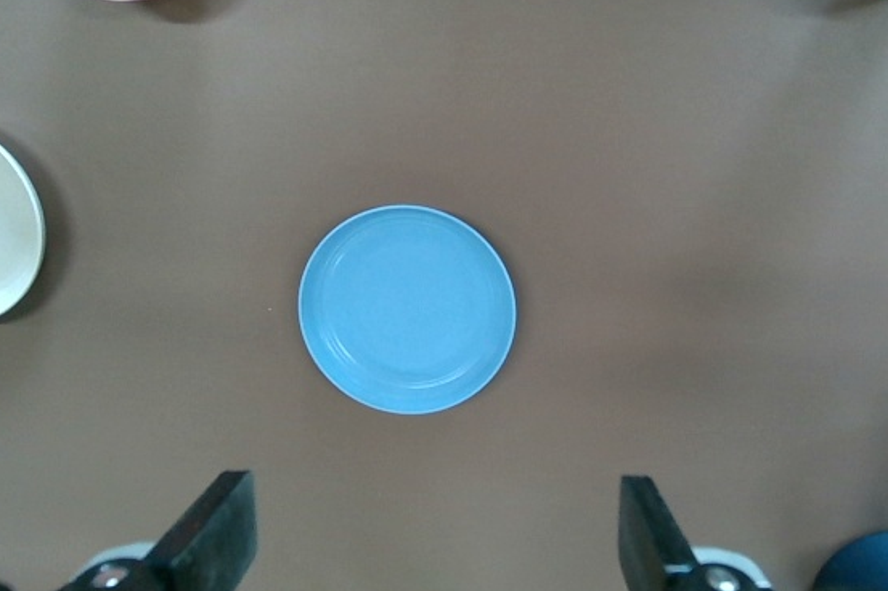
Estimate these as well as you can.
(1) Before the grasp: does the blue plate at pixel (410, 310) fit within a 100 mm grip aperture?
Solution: No.
